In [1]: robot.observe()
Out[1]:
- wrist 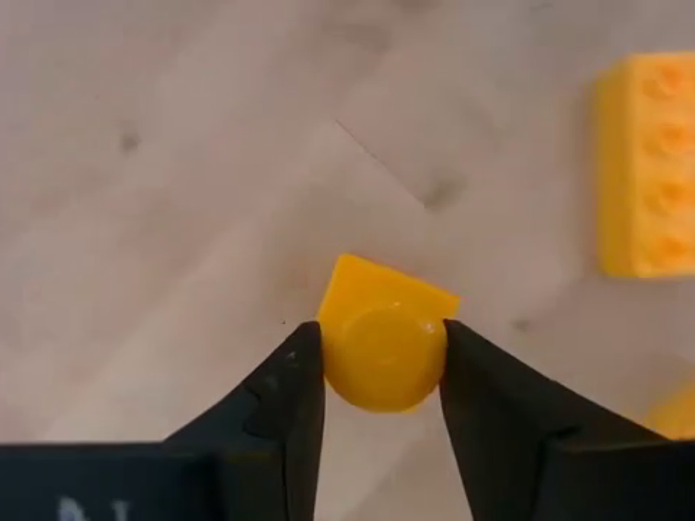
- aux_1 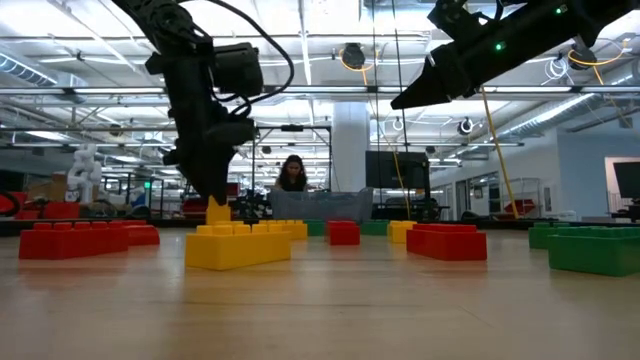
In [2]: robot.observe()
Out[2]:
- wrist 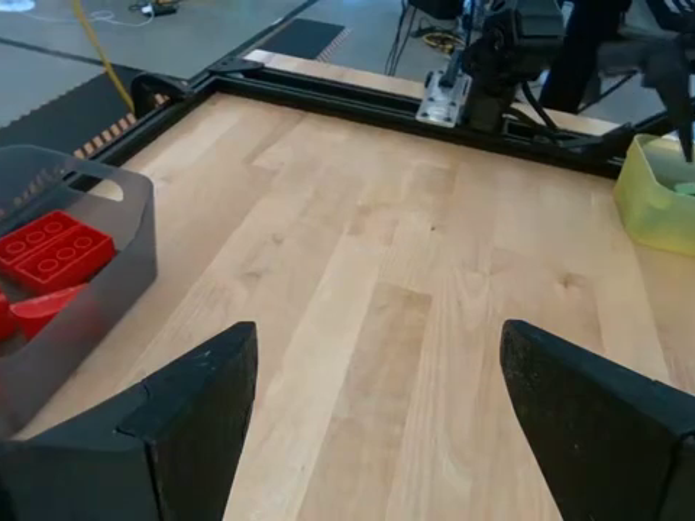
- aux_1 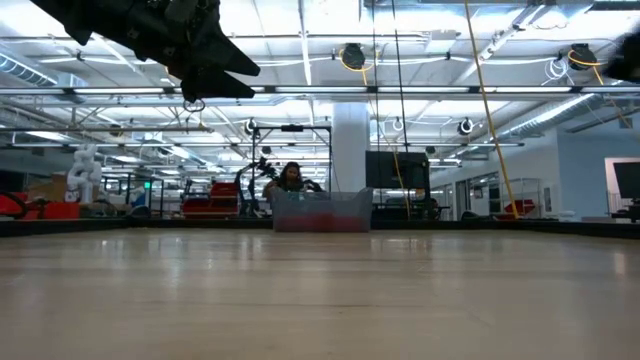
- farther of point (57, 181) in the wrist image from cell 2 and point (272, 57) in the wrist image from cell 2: Point (272, 57) in the wrist image from cell 2
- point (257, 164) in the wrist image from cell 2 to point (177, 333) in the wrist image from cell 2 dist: 24 centimeters
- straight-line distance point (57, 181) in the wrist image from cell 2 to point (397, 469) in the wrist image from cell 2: 34 centimeters
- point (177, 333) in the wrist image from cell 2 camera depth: 34 centimeters
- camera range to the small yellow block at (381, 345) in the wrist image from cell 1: 9 centimeters
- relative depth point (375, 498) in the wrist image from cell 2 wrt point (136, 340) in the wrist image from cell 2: -6 centimeters
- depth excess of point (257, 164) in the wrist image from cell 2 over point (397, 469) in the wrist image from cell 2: 24 centimeters
